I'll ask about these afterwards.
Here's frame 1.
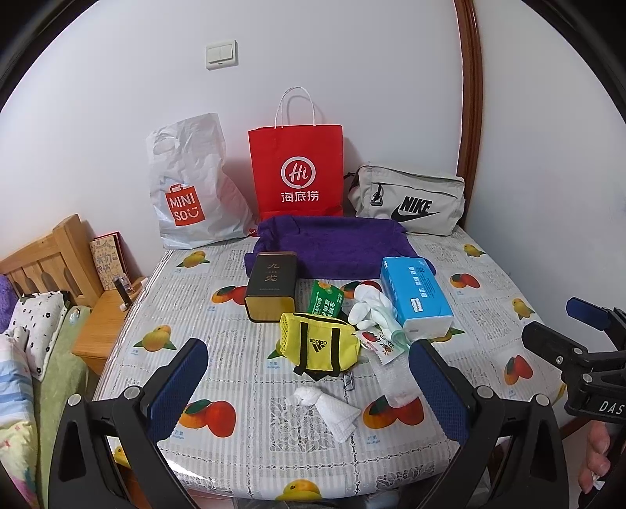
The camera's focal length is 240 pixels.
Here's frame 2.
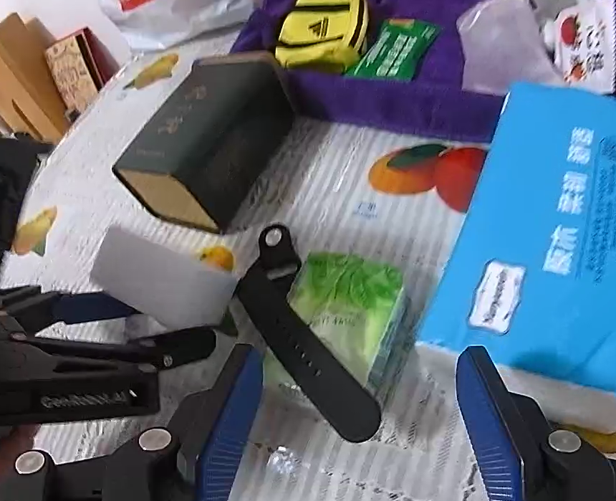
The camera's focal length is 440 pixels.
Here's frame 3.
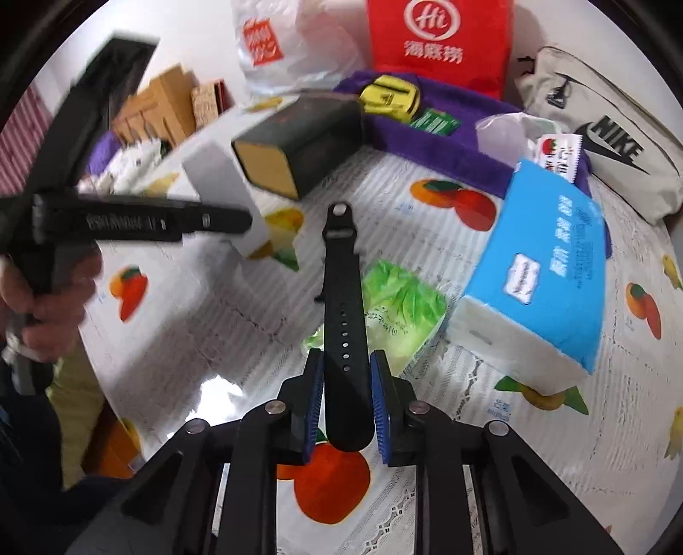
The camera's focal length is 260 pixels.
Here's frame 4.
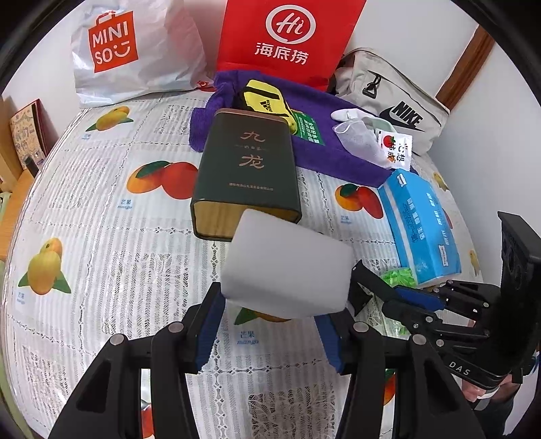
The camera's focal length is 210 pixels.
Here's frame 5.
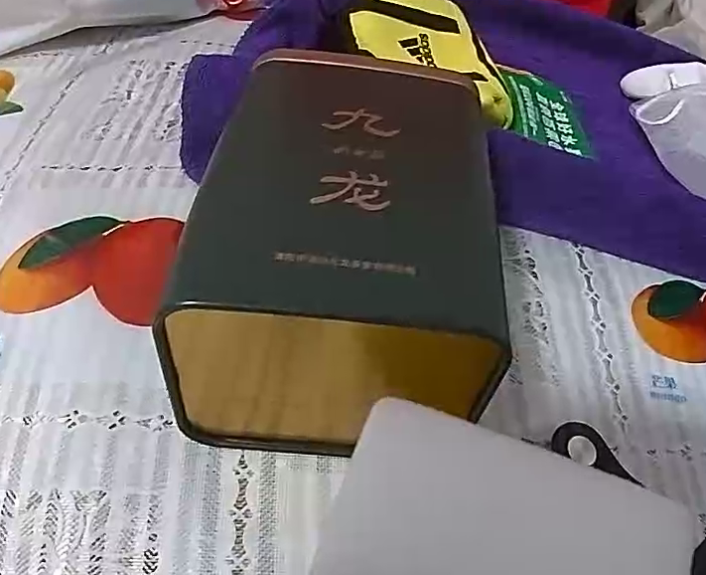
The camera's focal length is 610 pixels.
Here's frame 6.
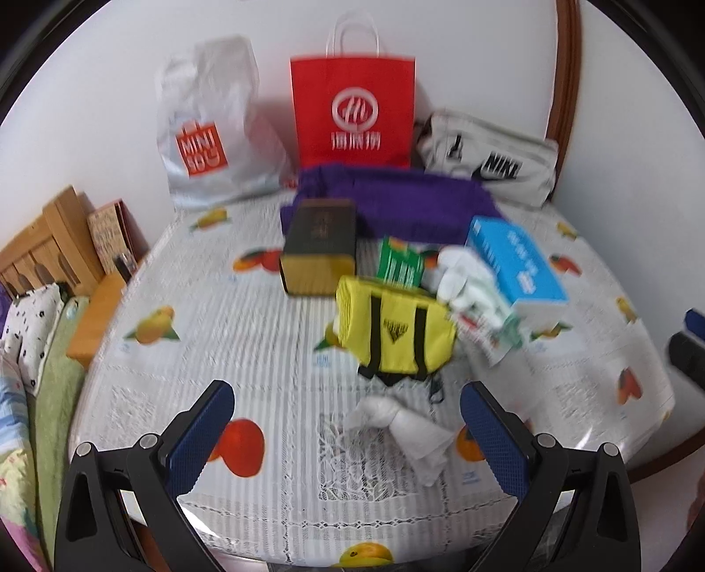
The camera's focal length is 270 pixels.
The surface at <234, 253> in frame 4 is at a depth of 7.2 cm.
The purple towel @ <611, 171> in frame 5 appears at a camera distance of 22.7 cm.
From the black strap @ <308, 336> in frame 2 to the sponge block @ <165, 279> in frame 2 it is 7.7 cm.
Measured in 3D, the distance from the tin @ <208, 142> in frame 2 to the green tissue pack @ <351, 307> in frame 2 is 13.7 cm.
